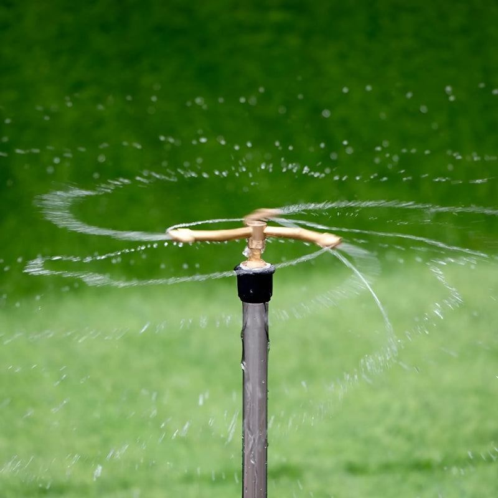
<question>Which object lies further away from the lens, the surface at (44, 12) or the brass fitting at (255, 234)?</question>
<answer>surface at (44, 12)</answer>
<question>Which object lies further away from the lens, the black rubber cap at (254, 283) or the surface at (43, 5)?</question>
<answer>surface at (43, 5)</answer>
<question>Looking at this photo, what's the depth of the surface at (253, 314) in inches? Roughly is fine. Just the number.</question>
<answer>34</answer>
